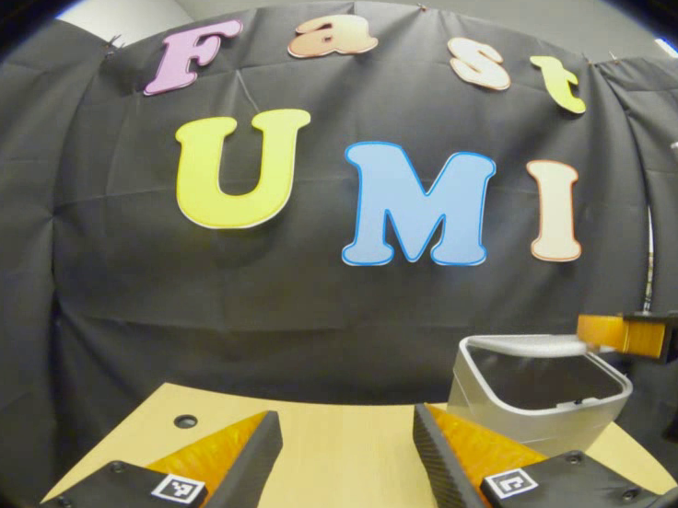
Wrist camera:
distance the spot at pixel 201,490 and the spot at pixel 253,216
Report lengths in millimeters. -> 664 mm
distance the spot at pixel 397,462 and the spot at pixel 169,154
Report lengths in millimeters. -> 982 mm
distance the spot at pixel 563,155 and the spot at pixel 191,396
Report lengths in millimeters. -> 1377 mm
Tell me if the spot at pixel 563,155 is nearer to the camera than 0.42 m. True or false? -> false
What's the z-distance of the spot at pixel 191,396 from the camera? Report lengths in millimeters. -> 614 mm
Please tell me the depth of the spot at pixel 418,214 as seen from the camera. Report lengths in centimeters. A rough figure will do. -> 70 cm
